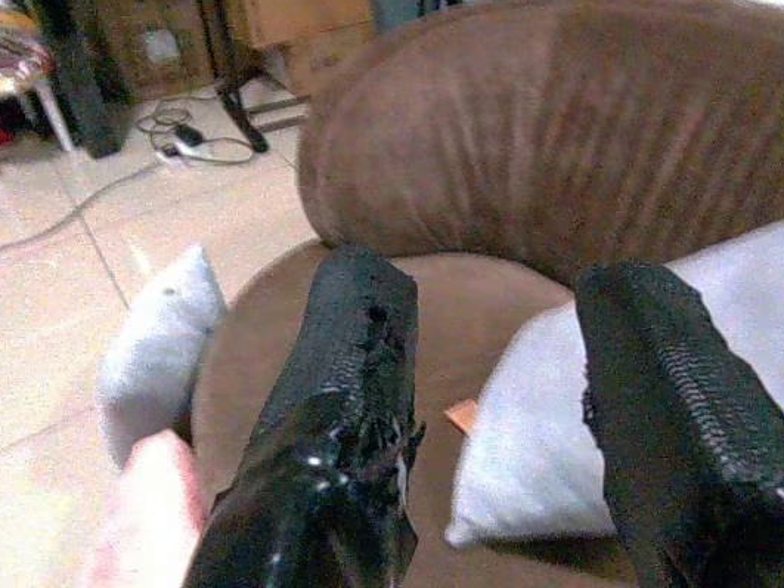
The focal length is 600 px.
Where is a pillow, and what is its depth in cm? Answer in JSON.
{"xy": [152, 358], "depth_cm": 70.4}
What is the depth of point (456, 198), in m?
0.817
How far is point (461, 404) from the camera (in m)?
0.620
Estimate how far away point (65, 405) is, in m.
1.081
